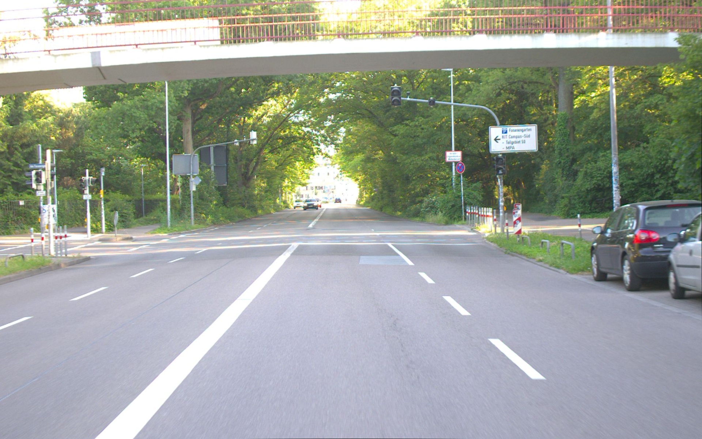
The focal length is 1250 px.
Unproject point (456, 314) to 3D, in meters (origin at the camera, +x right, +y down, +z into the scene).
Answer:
(1.43, 1.31, 16.65)

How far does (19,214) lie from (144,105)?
10643 millimetres

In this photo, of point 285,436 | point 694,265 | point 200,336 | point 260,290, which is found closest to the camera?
point 285,436

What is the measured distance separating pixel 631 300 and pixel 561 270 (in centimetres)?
749

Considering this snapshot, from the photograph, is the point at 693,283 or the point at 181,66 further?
the point at 181,66

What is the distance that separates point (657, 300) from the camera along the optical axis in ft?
63.5

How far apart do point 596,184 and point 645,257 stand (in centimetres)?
4520

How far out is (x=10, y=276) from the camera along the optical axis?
91.6 ft

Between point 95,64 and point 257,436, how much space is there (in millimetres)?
27174

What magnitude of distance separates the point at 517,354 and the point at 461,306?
17.7 feet

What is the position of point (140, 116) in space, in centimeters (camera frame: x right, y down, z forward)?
(-1223, -577, 7371)

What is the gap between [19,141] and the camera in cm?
6377

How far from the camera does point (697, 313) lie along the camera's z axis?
56.5ft

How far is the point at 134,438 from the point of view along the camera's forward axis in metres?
7.91

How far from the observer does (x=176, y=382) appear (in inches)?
408

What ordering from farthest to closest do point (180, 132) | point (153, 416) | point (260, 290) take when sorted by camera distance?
1. point (180, 132)
2. point (260, 290)
3. point (153, 416)

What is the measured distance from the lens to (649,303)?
18664 millimetres

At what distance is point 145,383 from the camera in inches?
408

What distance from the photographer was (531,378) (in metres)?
10.8

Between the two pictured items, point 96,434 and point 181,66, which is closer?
point 96,434

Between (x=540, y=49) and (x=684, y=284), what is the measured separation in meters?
16.1

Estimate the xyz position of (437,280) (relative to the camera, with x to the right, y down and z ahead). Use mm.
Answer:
(1652, 1200, 23172)
